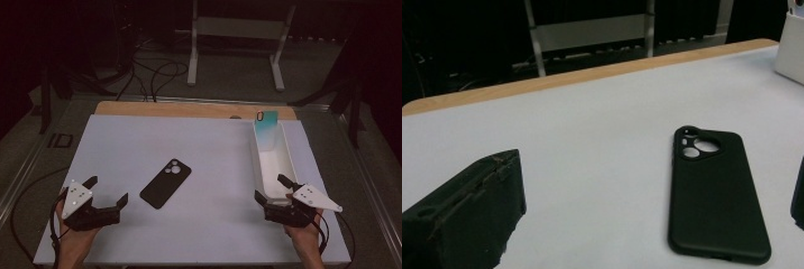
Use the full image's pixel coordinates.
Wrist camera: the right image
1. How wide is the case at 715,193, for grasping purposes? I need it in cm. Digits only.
8
